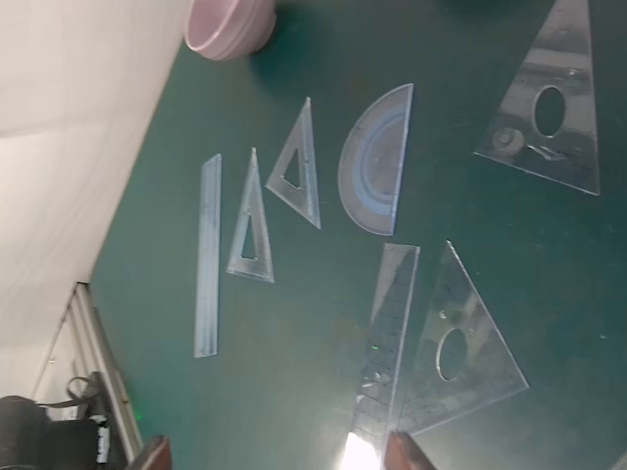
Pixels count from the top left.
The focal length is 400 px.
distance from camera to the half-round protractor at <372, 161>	30.5 cm
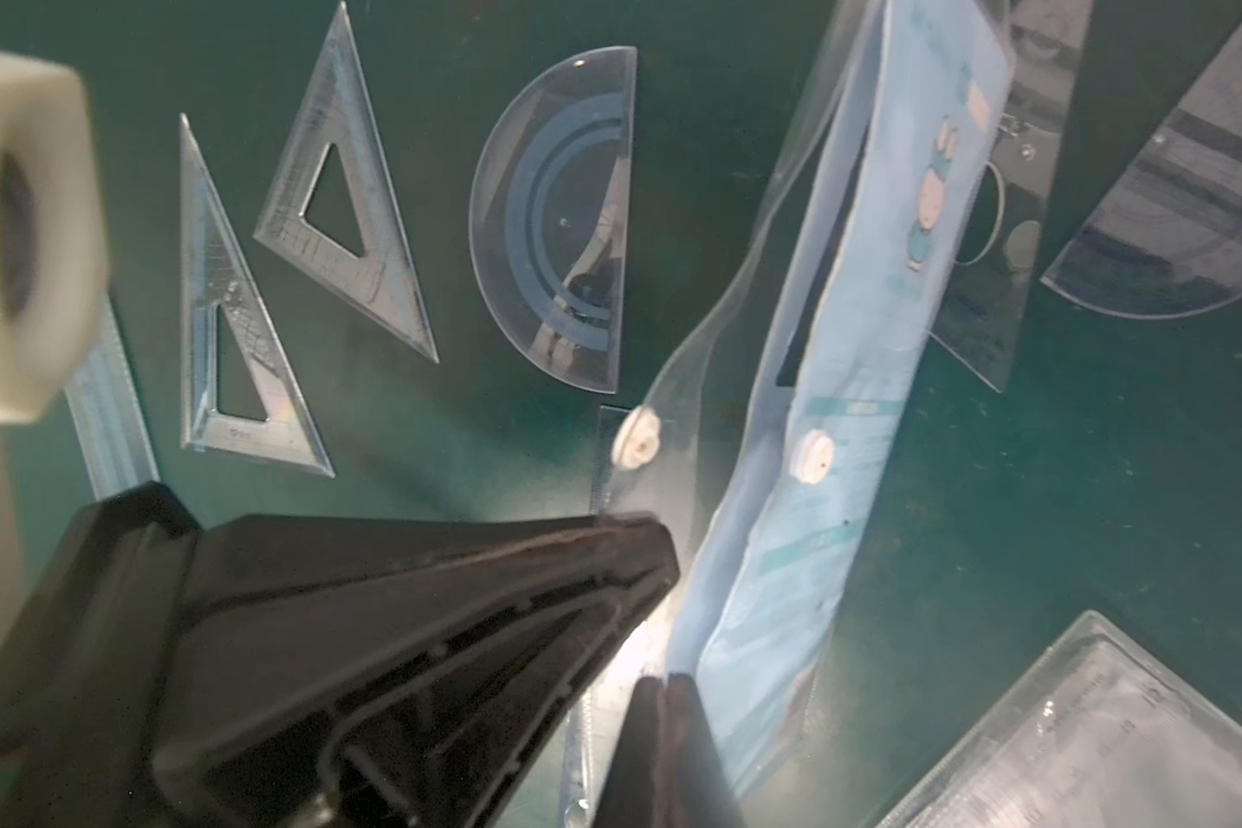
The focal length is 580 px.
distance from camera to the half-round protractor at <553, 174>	20.0 cm
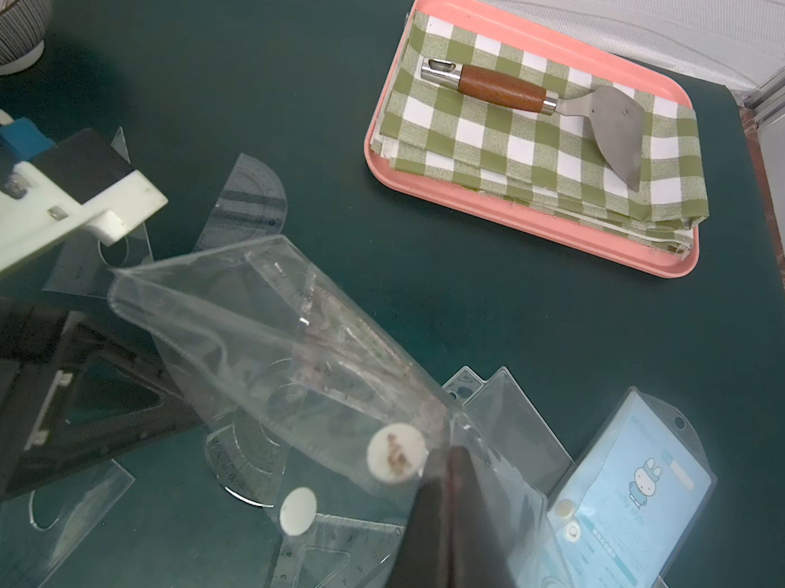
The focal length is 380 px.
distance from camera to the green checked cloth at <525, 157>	34.5 cm
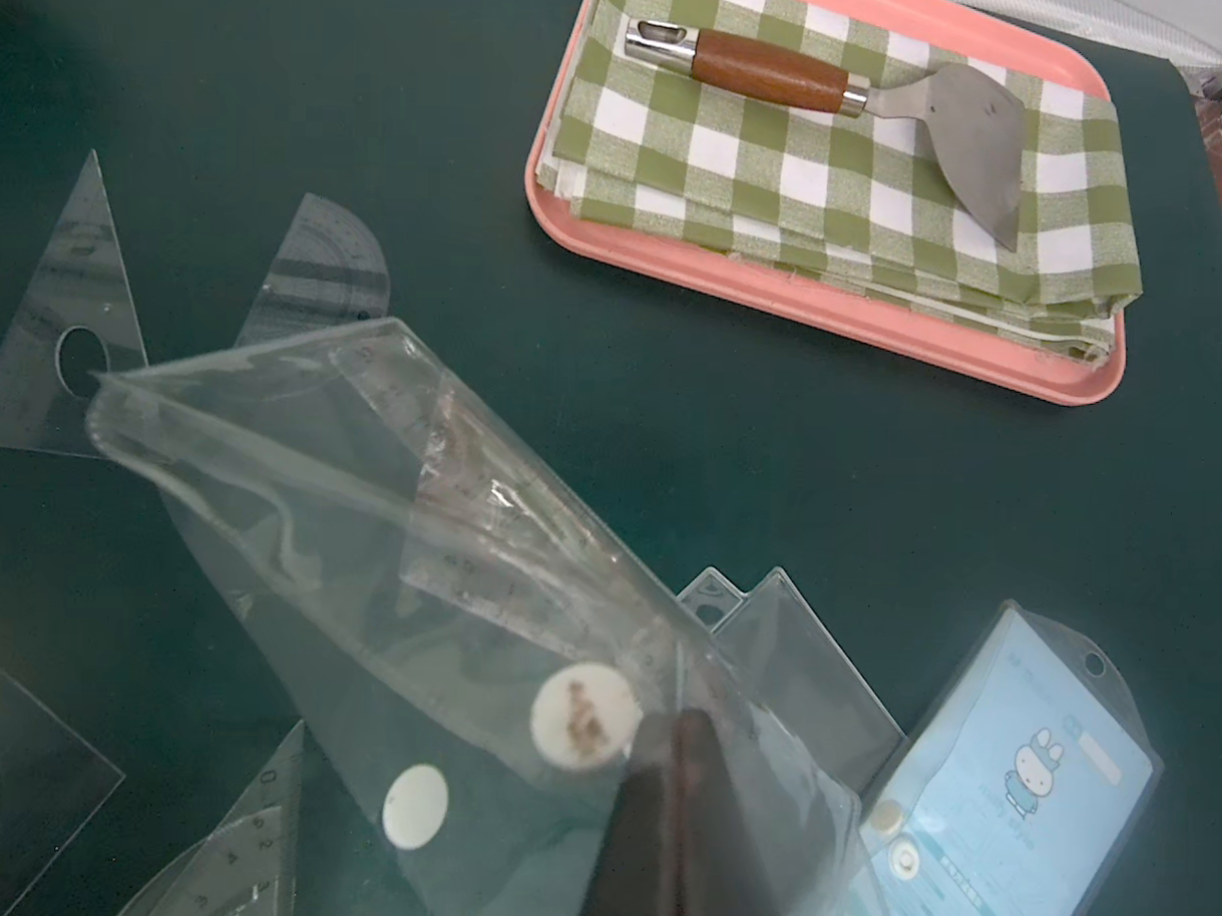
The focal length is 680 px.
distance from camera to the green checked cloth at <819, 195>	34.7 cm
